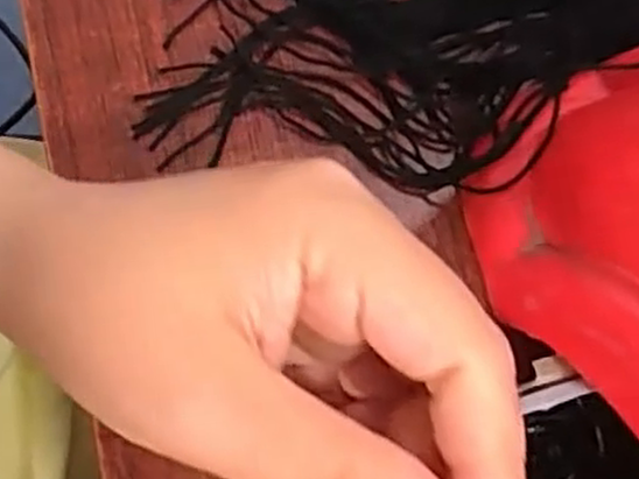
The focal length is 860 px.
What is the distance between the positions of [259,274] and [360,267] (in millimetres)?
17

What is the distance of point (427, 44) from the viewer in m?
0.27

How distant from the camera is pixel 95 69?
0.26m

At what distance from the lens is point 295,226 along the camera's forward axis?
152mm

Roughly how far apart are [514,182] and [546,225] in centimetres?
1.5

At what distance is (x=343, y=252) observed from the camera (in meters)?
0.15

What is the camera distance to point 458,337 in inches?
5.90

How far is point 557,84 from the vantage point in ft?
0.89

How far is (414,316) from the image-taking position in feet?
0.49

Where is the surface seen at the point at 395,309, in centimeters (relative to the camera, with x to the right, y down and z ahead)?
(1.2, 1.1, 15.0)

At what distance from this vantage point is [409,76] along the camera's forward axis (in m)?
0.27

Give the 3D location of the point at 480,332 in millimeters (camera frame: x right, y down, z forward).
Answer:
(26, 15, 153)

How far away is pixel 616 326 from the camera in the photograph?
22.4 cm

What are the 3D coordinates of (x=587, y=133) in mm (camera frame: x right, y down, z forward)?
(70, -30, 247)

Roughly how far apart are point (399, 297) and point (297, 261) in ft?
0.06
